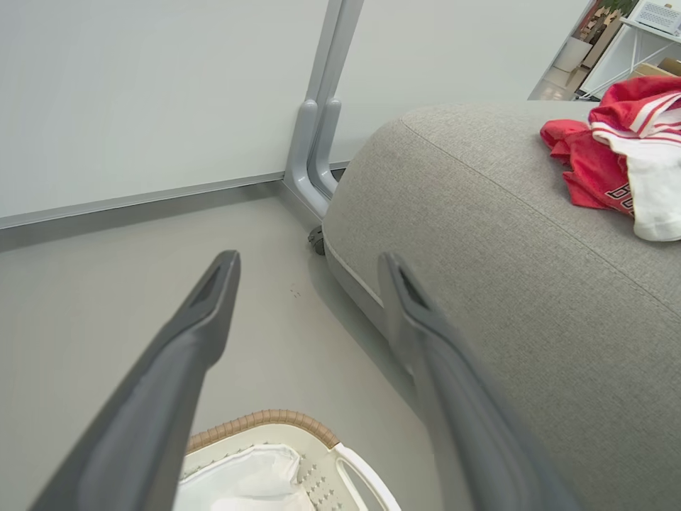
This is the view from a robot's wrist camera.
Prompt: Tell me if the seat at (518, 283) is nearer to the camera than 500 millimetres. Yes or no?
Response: Yes.

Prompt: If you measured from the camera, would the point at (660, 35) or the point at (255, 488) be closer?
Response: The point at (255, 488).

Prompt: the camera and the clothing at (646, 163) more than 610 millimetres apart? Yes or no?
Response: No.

